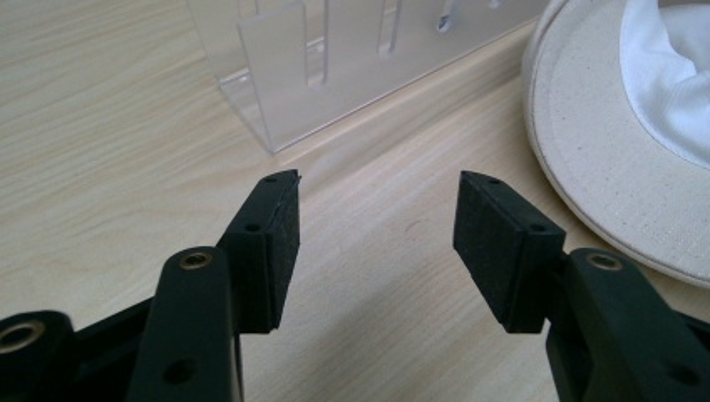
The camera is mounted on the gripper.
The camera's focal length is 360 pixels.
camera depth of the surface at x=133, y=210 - 6.2 in
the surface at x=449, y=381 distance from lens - 4.8 in
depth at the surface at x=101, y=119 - 7.3 in
